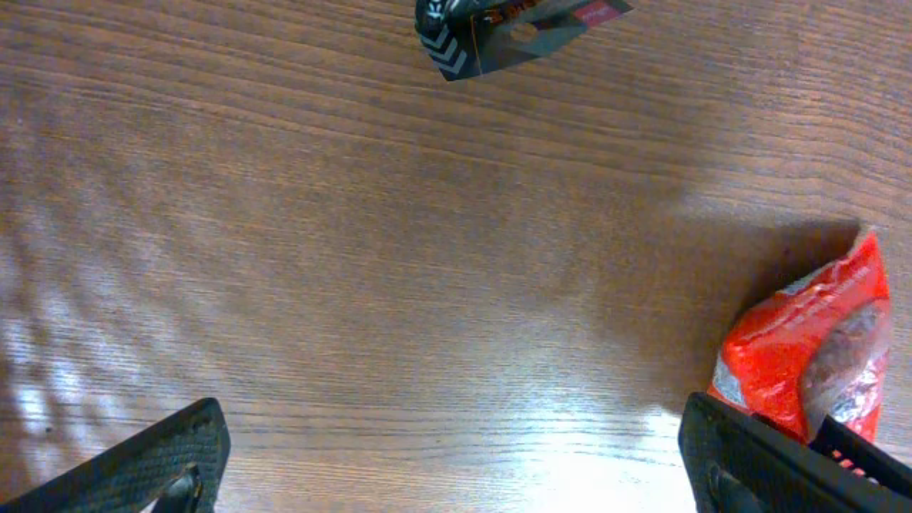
If you read the image row by row starting at the bottom edge, which of the red plastic packet located at column 802, row 355 or the small dark packet located at column 463, row 27 comes up first?
Answer: the red plastic packet
If a visual-servo error is the small dark packet located at column 463, row 27's pixel position minus the red plastic packet located at column 802, row 355's, does the x part of that error point right or left?
Answer: left
If I tell the robot to shift its gripper leftward in the camera frame, will that help it reach the red plastic packet located at column 802, row 355?
Answer: no
